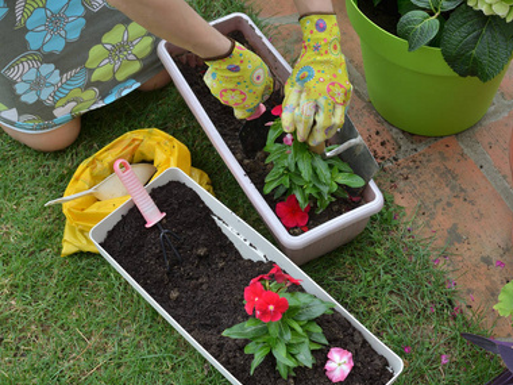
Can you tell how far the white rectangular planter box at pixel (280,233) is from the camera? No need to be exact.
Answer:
1.6 metres.
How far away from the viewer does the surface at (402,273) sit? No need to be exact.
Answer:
1.8 metres.
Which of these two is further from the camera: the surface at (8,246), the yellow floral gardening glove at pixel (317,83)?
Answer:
The surface at (8,246).
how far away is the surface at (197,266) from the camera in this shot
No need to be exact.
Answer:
1.7 metres.
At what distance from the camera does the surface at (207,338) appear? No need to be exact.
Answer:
1.6 metres.
